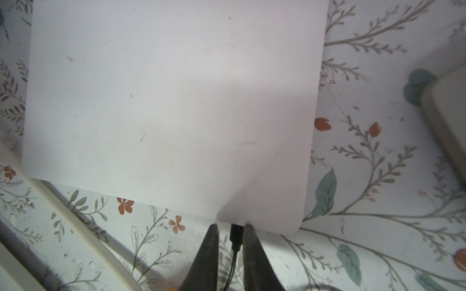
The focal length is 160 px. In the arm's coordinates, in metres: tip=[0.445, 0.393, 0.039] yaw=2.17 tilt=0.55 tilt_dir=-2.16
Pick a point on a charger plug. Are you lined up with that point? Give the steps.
Charger plug: at (237, 234)
Going straight down, the gripper lands at: (233, 231)
Offset right in the image ≈ 0.002 m
Offset up in the image ≈ -0.001 m
Image right, in the arm's axes = (cos(yaw), sin(yaw)) = (cos(2.17), sin(2.17)) = (-0.564, 0.826)
Image up, in the arm's axes = (-sin(yaw), cos(yaw)) = (-0.826, -0.564)
Move = offset right × image right + offset up × image up = 0.002 × (-0.564, 0.826) + (-0.001) × (-0.826, -0.564) = (0.000, 0.002) m
Goal = tip + move = (0.445, 0.393) + (0.000, 0.002) = (0.445, 0.395) m
Distance to move = √(0.000² + 0.002²) = 0.002 m
Lined up (within 0.02 m)? 0.002 < 0.02, so yes
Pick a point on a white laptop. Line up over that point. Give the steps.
White laptop: at (163, 101)
Going straight down, the gripper lands at: (233, 231)
Offset right in the image ≈ -0.041 m
Offset up in the image ≈ 0.074 m
Image right, in the arm's axes = (cos(yaw), sin(yaw)) = (cos(2.17), sin(2.17)) = (-0.564, 0.826)
Image up, in the arm's axes = (-sin(yaw), cos(yaw)) = (-0.826, -0.564)
Move = offset right × image right + offset up × image up = -0.041 × (-0.564, 0.826) + 0.074 × (-0.826, -0.564) = (-0.038, -0.076) m
Goal = tip + move = (0.445, 0.393) + (-0.038, -0.076) = (0.407, 0.317) m
Distance to move = √((-0.038)² + (-0.076)²) = 0.085 m
Lined up to begin with (within 0.02 m)? 0.085 ≥ 0.02, so no
